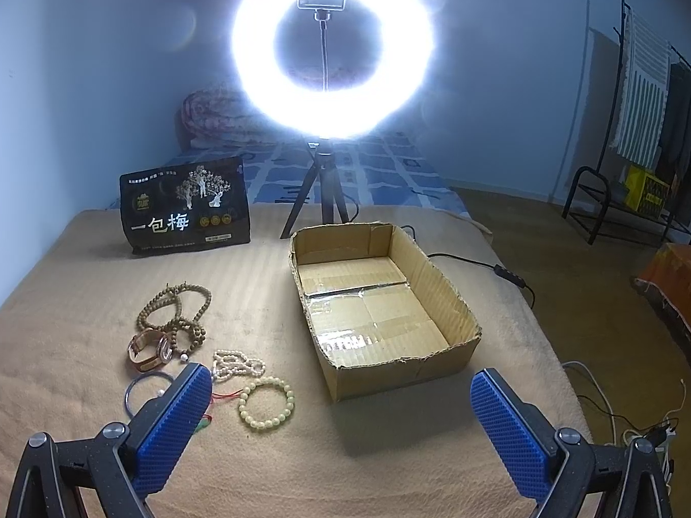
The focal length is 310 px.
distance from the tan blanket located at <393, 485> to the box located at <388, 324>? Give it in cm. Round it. approx 20 centimetres
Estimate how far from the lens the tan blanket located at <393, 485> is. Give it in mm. It's about 233 millimetres away.
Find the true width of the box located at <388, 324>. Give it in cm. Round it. Best guess: 19 centimetres.
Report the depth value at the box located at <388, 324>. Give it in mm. Roughly 391 millimetres.
